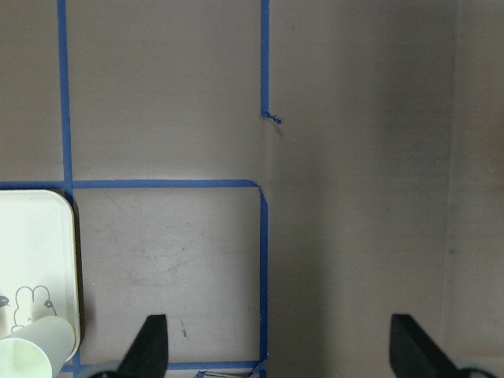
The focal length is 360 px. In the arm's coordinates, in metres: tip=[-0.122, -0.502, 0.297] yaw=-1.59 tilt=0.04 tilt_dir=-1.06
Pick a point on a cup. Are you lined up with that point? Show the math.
Cup: at (50, 350)
Spot straight below the gripper: (255, 216)
Error right in the picture: about -0.222 m
Error up in the picture: about -0.126 m
Picture right, in the arm's axes = (cos(yaw), sin(yaw)) = (cos(-1.59), sin(-1.59)) = (-0.019, -1.000)
Picture up, in the arm's axes = (-sin(yaw), cos(yaw)) = (1.000, -0.019)
Move = error right * picture right + error up * picture up = -0.222 * (-0.019, -1.000) + (-0.126) * (1.000, -0.019) = (-0.122, 0.224) m
Target = tip + move = (-0.122, -0.502) + (-0.122, 0.224) = (-0.244, -0.278) m
Distance to move = sqrt((-0.122)^2 + 0.224^2) = 0.255 m
Lined up (within 0.02 m)? 0.255 >= 0.02, so no
